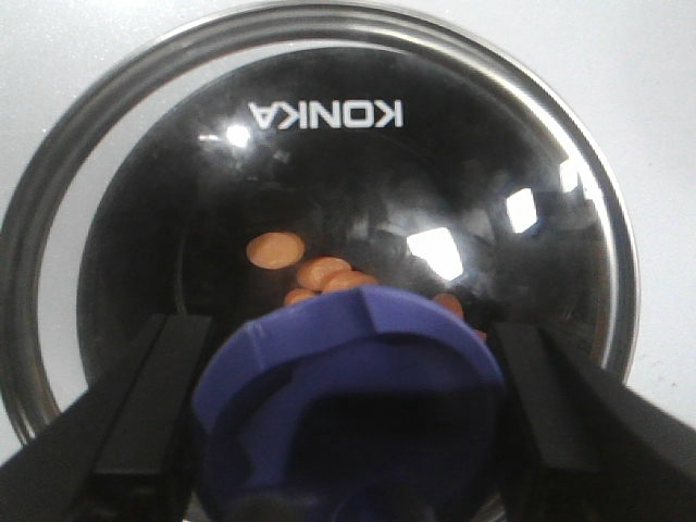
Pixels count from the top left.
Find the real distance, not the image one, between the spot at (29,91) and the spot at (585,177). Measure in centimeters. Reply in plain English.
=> Measured point to point, the spot at (29,91) and the spot at (585,177) are 25 centimetres apart.
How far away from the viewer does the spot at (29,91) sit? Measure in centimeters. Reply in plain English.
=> The camera sees the spot at (29,91) at a depth of 25 centimetres.
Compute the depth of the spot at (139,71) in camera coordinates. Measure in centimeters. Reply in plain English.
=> The distance from the camera to the spot at (139,71) is 19 centimetres.
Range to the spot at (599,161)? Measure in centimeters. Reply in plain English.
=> The spot at (599,161) lies at roughly 20 centimetres from the camera.
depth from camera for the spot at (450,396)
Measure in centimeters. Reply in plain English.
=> The estimated depth of the spot at (450,396) from the camera is 9 centimetres.
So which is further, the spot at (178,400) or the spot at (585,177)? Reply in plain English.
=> Ranking the spot at (178,400) and the spot at (585,177) by depth, the farther comes out as the spot at (585,177).
